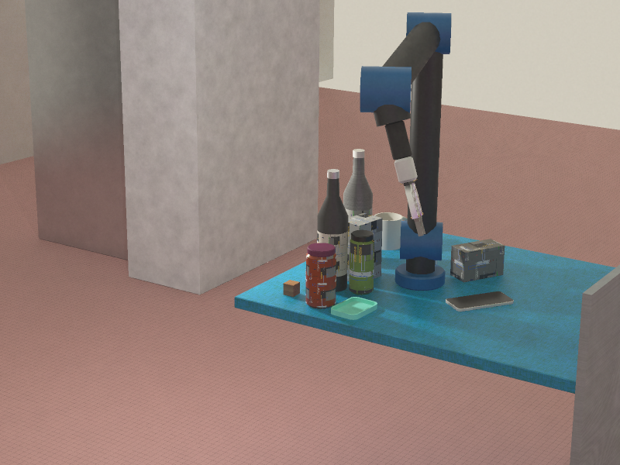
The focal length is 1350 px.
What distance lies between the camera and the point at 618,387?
3.018m

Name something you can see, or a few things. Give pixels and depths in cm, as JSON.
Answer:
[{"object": "jar", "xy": [361, 262], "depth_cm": 328.2}, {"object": "block", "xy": [291, 288], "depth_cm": 329.4}]

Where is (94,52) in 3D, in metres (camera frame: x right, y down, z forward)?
(-0.842, -0.705, 5.278)

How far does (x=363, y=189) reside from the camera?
346.6cm

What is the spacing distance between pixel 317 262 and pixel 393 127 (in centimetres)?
50.9

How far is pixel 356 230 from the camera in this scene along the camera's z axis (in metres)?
3.310

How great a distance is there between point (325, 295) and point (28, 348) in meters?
1.741

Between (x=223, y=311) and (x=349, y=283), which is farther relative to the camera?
(x=223, y=311)

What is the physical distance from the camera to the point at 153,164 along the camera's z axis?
16.613 feet

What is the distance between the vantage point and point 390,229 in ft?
11.878

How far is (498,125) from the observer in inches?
304.05

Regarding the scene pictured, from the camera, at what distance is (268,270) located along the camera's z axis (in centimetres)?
538.1

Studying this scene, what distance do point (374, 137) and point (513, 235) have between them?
5.880 ft

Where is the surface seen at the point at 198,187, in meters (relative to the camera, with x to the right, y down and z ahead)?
(-0.410, -0.167, 4.975)

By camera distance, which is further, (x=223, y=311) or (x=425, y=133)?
(x=223, y=311)

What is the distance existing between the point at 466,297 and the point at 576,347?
36.0 cm

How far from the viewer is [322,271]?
3.189 m

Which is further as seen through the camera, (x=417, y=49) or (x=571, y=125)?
(x=571, y=125)
